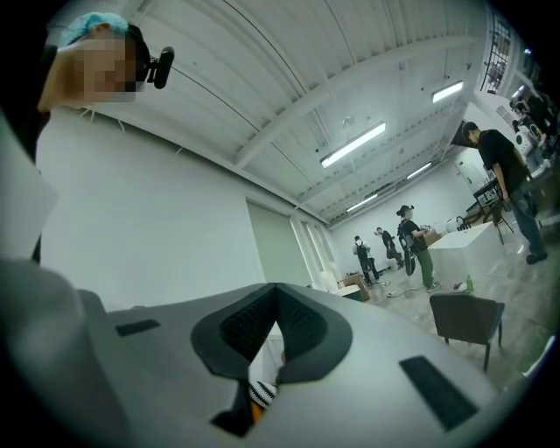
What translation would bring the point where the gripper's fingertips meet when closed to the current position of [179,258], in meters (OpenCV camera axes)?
(-0.701, 0.235, 0.691)

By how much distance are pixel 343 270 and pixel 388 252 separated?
5.589ft

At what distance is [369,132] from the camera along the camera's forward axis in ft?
4.715

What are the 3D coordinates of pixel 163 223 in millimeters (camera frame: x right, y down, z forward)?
(-862, 36, 802)

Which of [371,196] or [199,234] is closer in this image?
[199,234]

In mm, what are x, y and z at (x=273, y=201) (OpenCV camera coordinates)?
(-87, -334, 2531)

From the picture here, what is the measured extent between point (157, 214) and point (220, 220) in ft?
1.928

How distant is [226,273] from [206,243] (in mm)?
310

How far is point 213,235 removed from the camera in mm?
1134

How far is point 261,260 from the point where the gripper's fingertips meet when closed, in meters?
1.736

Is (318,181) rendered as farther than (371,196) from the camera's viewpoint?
No

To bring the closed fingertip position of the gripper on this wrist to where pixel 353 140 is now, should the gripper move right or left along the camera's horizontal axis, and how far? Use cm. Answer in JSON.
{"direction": "right", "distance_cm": 109.3}

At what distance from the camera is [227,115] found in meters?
1.182

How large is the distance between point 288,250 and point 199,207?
1.737m

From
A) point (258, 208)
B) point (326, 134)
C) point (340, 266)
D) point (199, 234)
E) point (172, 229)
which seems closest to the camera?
point (172, 229)

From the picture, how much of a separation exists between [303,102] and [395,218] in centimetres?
467.9

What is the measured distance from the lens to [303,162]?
2.203m

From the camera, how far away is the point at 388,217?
12.407ft

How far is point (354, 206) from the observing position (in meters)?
4.081

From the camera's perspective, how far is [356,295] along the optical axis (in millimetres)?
1685

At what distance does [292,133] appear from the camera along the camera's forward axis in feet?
5.360

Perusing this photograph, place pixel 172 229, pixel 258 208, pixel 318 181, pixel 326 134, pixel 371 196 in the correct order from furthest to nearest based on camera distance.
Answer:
pixel 371 196, pixel 318 181, pixel 258 208, pixel 326 134, pixel 172 229

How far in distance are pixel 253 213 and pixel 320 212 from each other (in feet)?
9.922

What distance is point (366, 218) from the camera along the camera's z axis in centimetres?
420.4

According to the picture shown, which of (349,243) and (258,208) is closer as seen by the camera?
(258,208)

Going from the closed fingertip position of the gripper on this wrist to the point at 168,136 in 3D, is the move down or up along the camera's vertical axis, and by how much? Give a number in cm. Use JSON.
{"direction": "up", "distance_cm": 88.4}

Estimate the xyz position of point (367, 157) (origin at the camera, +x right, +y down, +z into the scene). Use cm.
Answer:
(191.7, -132.9, 235.0)
